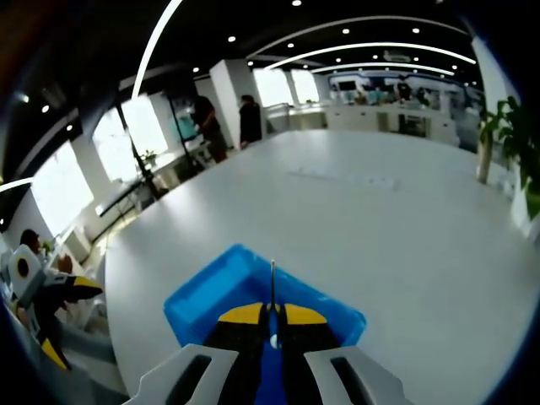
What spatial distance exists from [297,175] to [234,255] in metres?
0.324

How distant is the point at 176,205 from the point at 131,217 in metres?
3.297

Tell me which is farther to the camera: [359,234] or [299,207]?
[299,207]

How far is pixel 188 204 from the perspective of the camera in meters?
0.498

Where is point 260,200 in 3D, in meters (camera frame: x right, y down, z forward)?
(-0.026, -0.036, 0.402)

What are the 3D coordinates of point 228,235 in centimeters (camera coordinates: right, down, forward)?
(-8.1, 3.6, 32.3)

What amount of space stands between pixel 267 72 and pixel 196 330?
5441mm

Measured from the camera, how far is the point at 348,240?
0.801 feet

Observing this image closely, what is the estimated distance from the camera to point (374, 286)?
173 mm

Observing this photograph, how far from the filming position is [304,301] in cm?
15.8

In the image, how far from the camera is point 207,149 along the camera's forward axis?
2.203m

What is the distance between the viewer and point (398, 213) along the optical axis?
25.6 centimetres

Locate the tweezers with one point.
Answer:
(272,283)

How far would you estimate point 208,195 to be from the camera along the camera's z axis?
1.669 feet

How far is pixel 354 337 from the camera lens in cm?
9.6

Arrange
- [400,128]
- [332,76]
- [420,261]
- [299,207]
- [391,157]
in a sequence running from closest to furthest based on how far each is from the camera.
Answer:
[420,261]
[299,207]
[391,157]
[400,128]
[332,76]

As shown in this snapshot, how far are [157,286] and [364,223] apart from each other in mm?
368

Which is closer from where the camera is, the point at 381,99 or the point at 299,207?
the point at 299,207
